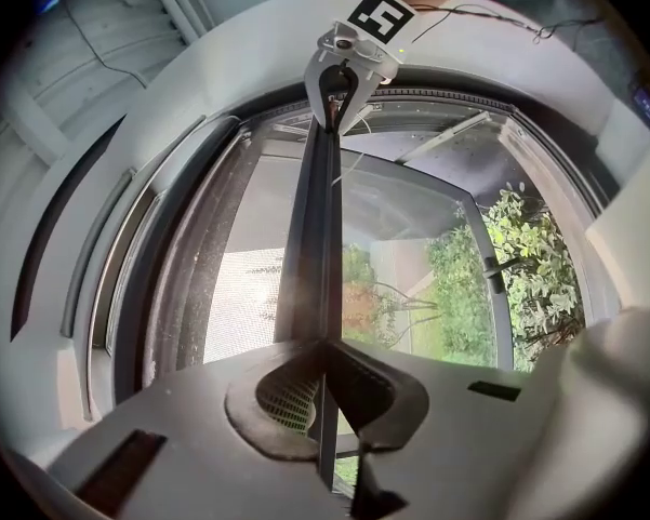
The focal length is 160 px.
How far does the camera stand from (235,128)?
1.039ft

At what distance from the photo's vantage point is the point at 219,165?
273 mm

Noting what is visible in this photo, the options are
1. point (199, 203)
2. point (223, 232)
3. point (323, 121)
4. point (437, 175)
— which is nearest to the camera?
point (323, 121)

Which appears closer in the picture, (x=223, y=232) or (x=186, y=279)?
(x=186, y=279)

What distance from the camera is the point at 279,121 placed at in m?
0.34

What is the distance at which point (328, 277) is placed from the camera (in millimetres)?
121

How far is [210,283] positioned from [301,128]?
16.91 inches

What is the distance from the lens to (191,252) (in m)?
0.22

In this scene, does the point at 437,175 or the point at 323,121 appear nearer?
the point at 323,121

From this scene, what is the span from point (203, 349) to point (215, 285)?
0.361ft

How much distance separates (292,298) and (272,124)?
45.8cm

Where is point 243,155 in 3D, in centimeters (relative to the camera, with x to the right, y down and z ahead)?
(-20.0, -25.7, 33.8)

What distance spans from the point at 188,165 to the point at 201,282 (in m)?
0.22

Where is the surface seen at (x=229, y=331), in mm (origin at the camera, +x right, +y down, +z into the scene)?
(-157, 119, 238)

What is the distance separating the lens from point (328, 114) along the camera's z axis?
174mm

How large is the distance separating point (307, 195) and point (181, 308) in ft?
0.80

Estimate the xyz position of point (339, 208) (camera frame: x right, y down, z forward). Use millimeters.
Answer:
(13, -46, 142)

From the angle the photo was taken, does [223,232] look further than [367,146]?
No

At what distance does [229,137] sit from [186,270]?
324 mm

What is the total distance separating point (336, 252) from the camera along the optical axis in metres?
0.13

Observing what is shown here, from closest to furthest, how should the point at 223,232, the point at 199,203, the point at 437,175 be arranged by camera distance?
the point at 199,203 < the point at 223,232 < the point at 437,175

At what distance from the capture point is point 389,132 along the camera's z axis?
37.3cm

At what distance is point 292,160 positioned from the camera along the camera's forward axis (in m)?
0.43
